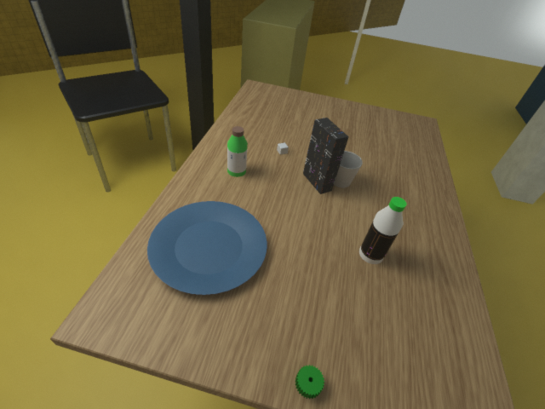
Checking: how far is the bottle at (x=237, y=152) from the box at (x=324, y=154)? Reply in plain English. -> Going straight from the bottle at (x=237, y=152) to the box at (x=324, y=154) covers 227mm.
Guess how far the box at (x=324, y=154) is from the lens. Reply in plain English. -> The camera is separated from the box at (x=324, y=154) by 806mm.
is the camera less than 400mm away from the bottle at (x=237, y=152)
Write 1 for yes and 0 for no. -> 0
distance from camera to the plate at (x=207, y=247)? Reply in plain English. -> The z-distance from the camera to the plate at (x=207, y=247) is 704mm.
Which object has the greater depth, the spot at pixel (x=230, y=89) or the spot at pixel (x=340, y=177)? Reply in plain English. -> Of the pair the spot at pixel (x=230, y=89) and the spot at pixel (x=340, y=177), the one farther out is the spot at pixel (x=230, y=89).
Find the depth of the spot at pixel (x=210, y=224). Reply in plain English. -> The z-distance from the camera to the spot at pixel (x=210, y=224) is 752mm.
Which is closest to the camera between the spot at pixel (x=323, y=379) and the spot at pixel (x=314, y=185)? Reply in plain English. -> Between the spot at pixel (x=323, y=379) and the spot at pixel (x=314, y=185), the one more in the foreground is the spot at pixel (x=323, y=379).
